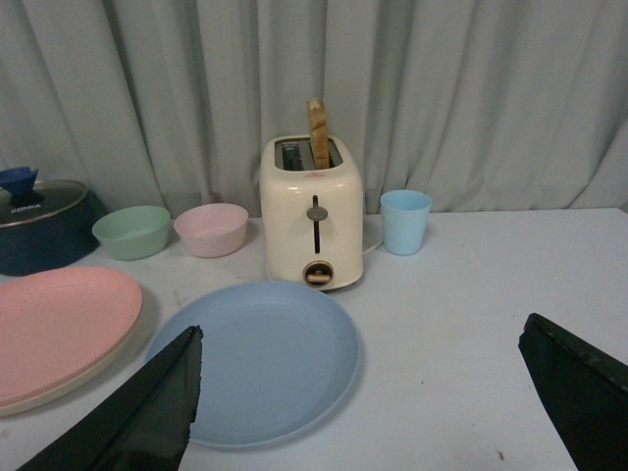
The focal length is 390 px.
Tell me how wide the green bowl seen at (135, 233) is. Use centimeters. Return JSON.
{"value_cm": 11.3}

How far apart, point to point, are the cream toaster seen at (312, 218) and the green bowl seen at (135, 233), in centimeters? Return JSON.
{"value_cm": 38.2}

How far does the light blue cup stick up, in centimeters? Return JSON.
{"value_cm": 8.2}

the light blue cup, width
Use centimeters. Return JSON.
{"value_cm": 6.5}

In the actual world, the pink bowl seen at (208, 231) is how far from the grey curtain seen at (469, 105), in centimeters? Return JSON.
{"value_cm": 47.6}

